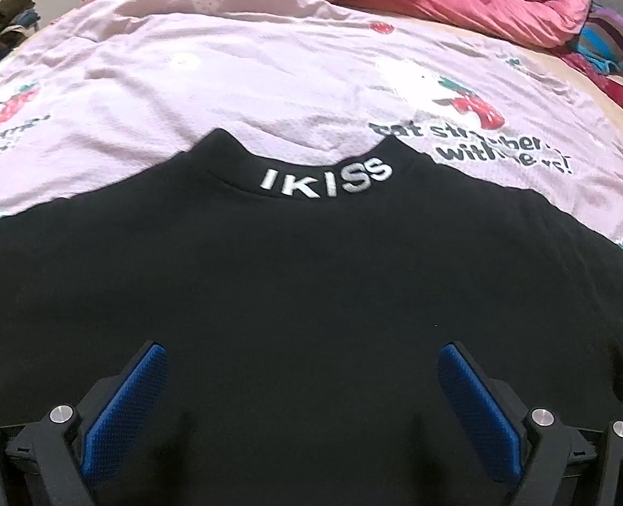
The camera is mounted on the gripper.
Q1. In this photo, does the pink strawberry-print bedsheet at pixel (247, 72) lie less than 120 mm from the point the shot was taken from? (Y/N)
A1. N

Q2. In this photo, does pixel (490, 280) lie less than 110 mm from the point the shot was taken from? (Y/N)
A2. N

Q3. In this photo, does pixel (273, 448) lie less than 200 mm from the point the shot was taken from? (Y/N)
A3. Y

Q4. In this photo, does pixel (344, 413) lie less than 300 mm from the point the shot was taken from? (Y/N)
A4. Y

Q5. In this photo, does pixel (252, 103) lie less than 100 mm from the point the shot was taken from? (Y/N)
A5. N

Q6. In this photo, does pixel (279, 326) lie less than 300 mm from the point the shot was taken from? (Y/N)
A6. Y

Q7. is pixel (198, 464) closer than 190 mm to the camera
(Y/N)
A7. Y

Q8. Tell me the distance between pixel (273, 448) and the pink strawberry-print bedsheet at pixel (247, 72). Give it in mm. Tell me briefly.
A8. Around 331 mm, point to point.

